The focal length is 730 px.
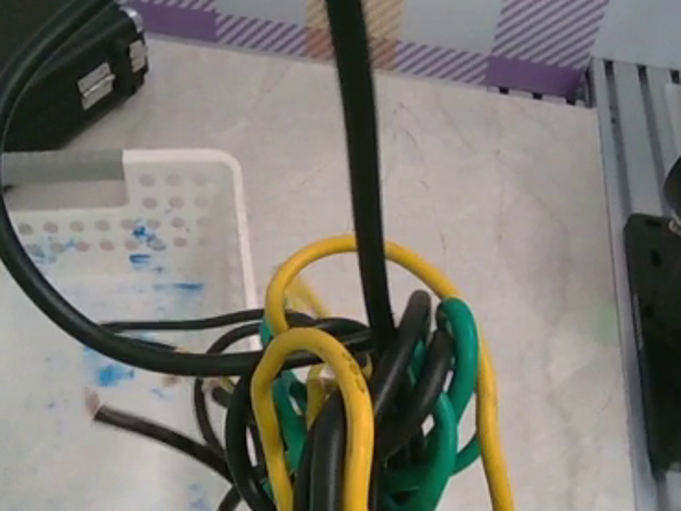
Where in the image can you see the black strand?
[346, 91]

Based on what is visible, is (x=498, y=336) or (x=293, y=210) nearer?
(x=498, y=336)

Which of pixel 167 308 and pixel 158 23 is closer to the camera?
pixel 167 308

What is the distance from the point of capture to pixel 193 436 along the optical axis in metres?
0.38

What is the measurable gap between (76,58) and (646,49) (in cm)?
48.4

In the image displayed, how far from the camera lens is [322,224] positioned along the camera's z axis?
0.50 metres

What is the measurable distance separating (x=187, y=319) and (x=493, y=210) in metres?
0.23

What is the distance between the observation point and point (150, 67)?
615mm

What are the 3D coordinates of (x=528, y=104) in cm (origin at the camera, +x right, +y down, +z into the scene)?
(15.7, -12.5, 62.3)

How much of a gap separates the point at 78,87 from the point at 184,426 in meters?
0.27

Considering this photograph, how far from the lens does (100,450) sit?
36.8 cm

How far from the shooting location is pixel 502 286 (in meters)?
0.47

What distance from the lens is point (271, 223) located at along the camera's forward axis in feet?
1.64

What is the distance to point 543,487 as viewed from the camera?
37.7cm

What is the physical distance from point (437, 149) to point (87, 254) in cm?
27.4

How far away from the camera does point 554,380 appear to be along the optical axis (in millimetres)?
427

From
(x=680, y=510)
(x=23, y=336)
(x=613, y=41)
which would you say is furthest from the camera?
(x=613, y=41)

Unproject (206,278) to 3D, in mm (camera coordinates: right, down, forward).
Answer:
(-84, 15, 453)
